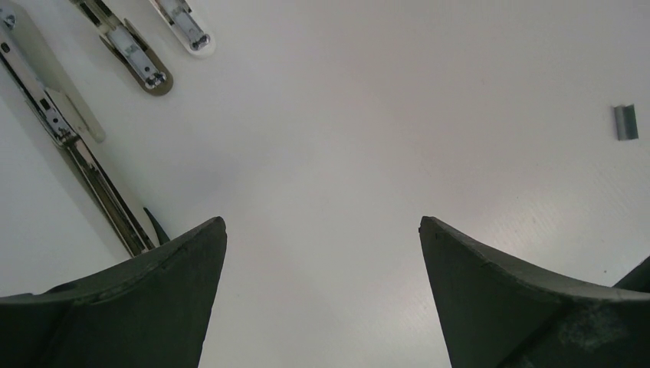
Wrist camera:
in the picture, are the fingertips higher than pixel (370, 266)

Yes.

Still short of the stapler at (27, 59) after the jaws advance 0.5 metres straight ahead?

No.

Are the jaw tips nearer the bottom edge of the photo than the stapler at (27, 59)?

Yes.

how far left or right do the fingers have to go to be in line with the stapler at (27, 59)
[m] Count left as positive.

+0.256

